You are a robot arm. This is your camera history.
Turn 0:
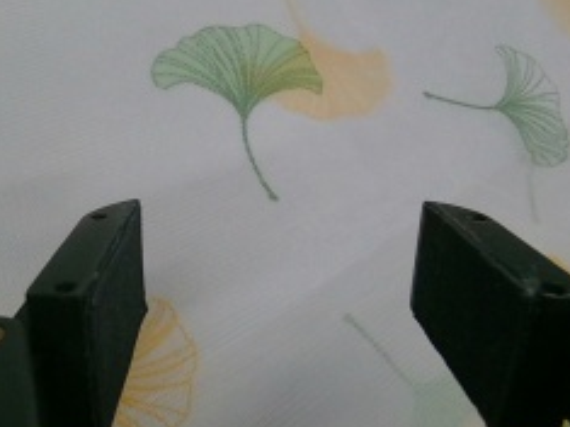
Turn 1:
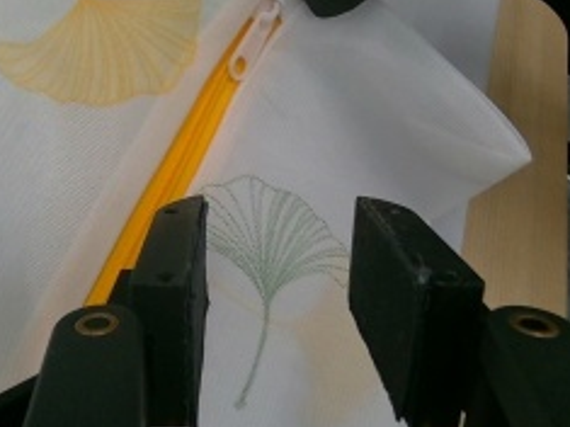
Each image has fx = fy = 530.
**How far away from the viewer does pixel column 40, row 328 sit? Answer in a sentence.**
I'd say 13.5 centimeters.

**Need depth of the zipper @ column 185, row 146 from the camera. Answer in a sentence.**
I'd say 17.6 centimeters.

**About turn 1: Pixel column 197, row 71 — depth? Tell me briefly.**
About 18.9 centimeters from the camera.

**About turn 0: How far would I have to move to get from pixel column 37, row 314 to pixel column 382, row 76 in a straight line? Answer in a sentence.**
They're about 15.9 centimeters apart.

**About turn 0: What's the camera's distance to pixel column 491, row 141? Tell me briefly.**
20.3 centimeters or so.

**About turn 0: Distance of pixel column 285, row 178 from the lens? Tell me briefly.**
16.8 centimeters.

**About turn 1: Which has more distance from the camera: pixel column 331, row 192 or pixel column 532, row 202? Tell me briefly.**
Probably pixel column 532, row 202.

